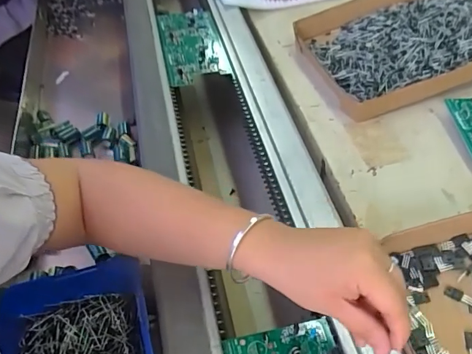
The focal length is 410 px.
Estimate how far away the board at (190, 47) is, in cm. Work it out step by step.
Edges: (172, 13), (188, 85)
True span: about 12.4 cm
Apparent span = sqrt((188 - 172)^2 + (85 - 13)^2) = 74 px
Depth = focal length * true span / apparent span = 410 * 12.4 / 74 = 68.7 cm
